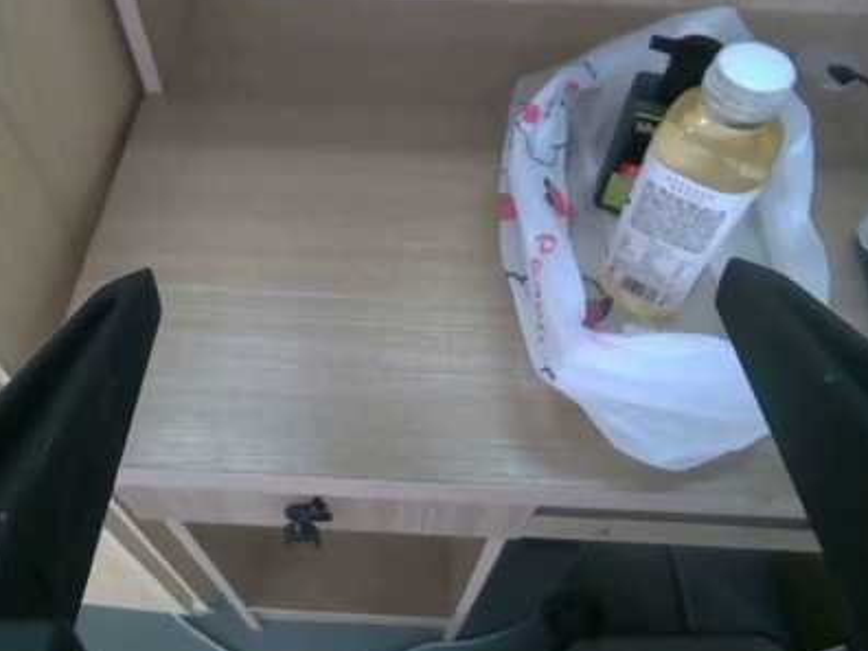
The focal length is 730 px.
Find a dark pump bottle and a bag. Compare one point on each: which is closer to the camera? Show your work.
Dark pump bottle: pixel (691, 51), depth ≈ 42.6 cm
Bag: pixel (658, 384), depth ≈ 36.7 cm
Comparison: 36.7 < 42.6
Answer: bag
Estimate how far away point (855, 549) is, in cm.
9.4
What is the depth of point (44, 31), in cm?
45.4
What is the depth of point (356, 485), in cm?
41.7
